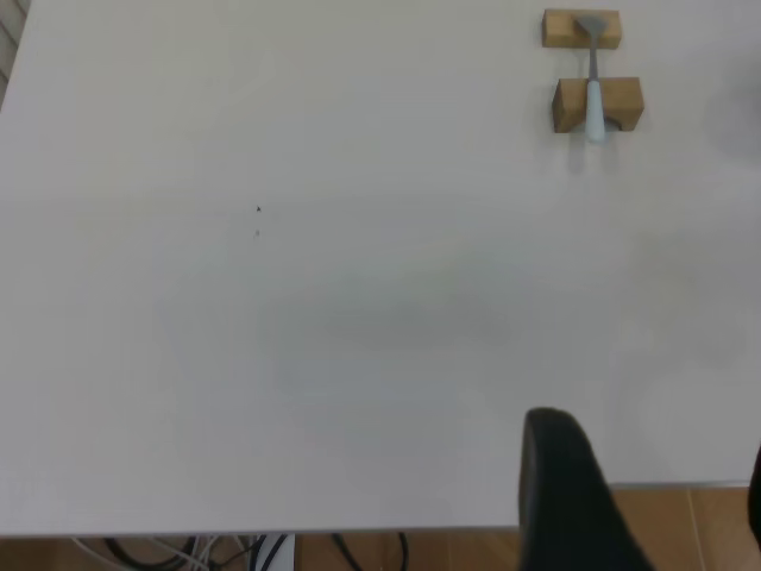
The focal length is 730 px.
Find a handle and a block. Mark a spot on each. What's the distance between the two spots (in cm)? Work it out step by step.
Handle: pixel (596, 121), depth ≈ 55.0 cm
Block: pixel (561, 32), depth ≈ 60.8 cm
Difference in the image plane ≈ 8.8 cm
Depth difference = 60.8 - 55.0 = 5.8 cm
Straight-line distance = √(difference in the image plane² + depth difference²) = √(8.8² + 5.8²) = 10.5 cm
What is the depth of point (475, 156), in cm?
57.3
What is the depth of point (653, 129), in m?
0.579
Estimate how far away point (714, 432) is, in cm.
47.7
